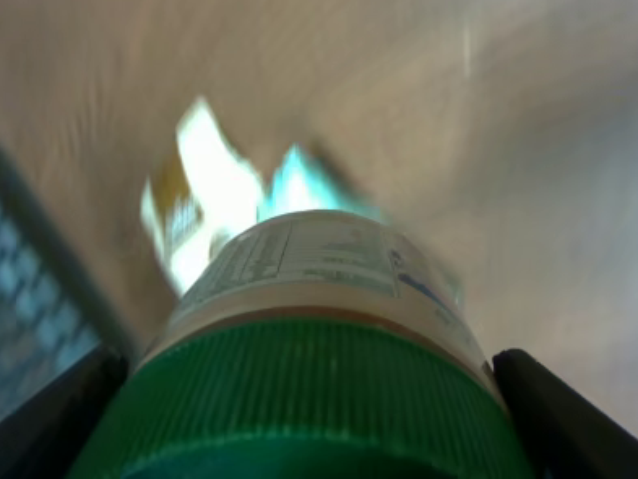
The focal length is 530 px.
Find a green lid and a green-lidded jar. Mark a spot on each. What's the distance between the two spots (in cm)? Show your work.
Green lid: at (286, 397), depth ~ 6.0 cm
Green-lidded jar: at (312, 375), depth ~ 6.4 cm
Offset in the image plane ~ 0.3 cm
Depth offset = 6.4 - 6.0 = 0.4 cm
Straight-line distance = sqrt(offset in the image plane**2 + depth offset**2) = sqrt(0.3**2 + 0.4**2) = 0.5 cm
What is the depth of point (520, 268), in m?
0.27
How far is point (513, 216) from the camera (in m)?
0.26
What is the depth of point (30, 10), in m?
0.44
